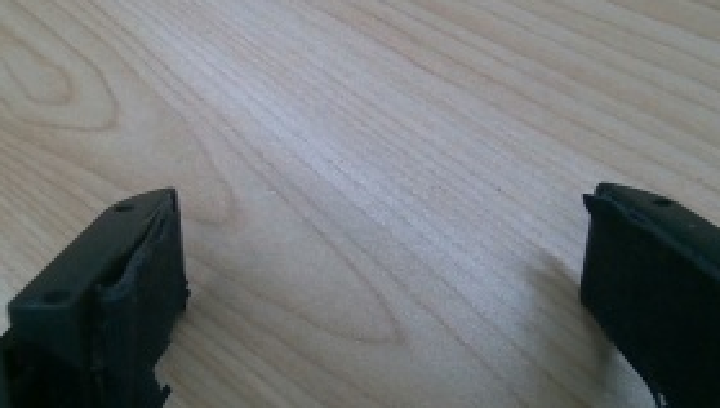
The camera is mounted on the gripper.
The surface at (163, 259) appears at a camera distance of 7.9 centimeters.
The surface at (163, 259) lies at a distance from the surface at (612, 34) of about 11.7 centimeters.
The surface at (125, 184) lies at a distance from the surface at (29, 86) of about 3.7 centimeters.
